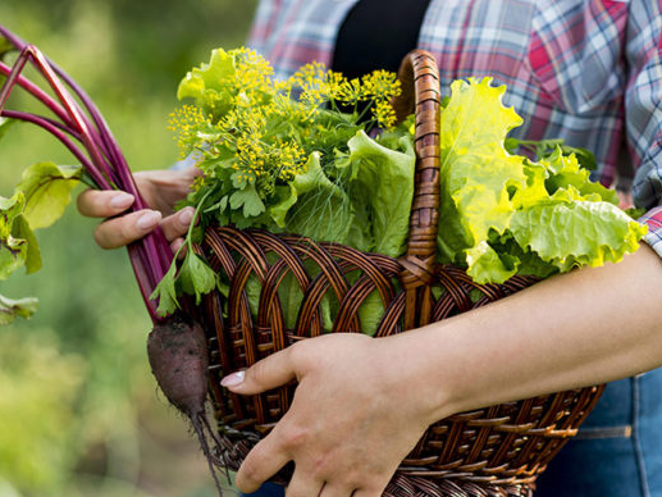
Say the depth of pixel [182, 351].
approximately 78 cm
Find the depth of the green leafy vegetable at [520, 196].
approximately 73 cm
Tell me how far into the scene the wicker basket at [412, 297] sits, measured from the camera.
approximately 72 cm
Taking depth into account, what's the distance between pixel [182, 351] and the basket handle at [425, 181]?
approximately 22 cm
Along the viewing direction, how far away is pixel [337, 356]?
approximately 71 cm
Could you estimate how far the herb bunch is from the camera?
approximately 75 cm
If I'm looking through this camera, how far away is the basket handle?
approximately 71 cm
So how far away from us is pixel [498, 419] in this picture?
approximately 74 cm
